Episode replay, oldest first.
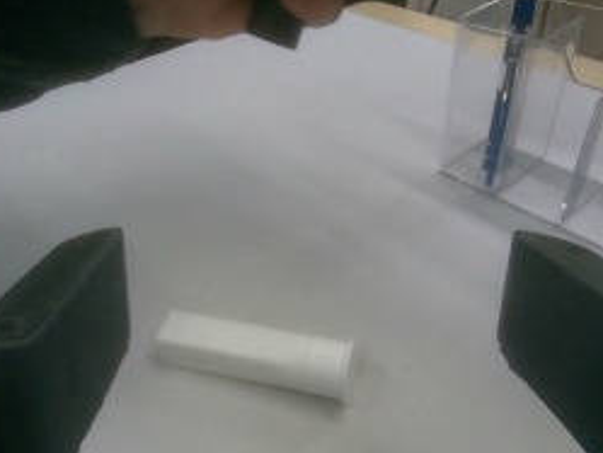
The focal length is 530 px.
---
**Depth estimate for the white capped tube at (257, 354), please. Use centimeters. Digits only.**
22.6

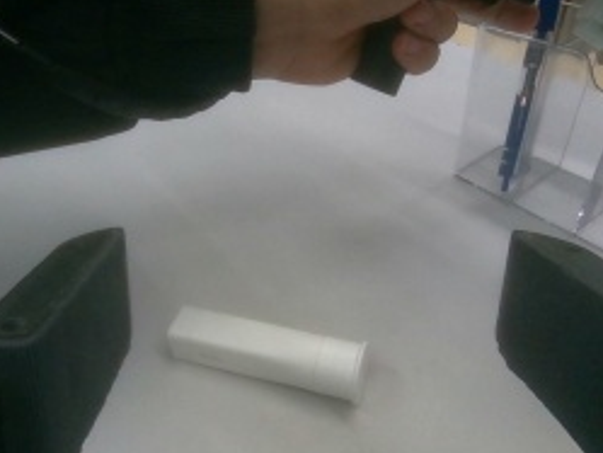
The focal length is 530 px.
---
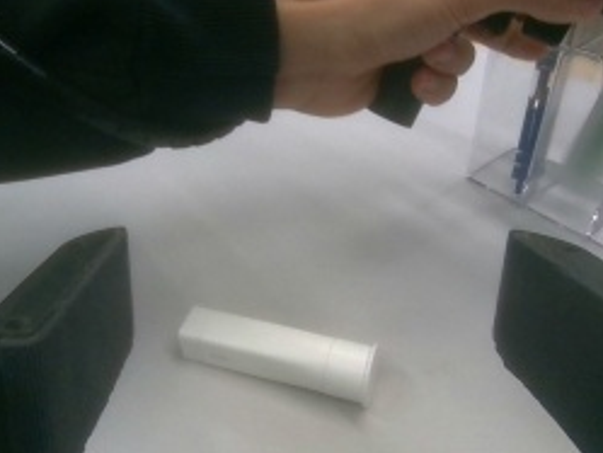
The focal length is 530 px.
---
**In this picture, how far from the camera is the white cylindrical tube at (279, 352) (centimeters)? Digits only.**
22.5

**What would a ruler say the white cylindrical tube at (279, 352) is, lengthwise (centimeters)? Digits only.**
8.8

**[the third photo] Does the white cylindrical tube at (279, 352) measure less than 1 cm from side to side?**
No.

